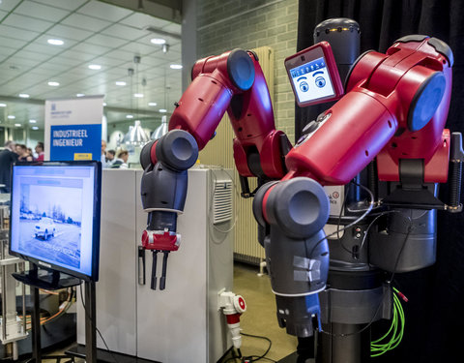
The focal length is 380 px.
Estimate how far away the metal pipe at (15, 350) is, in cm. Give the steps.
Endpoints: (15, 341), (15, 360)
Real span ≈ 11.3 cm
Span in the image = 360 − 341 = 19 px
Distance from the camera = focal length × real span ÷ span in the image = 380 × 11.3 ÷ 19 = 226.0 cm
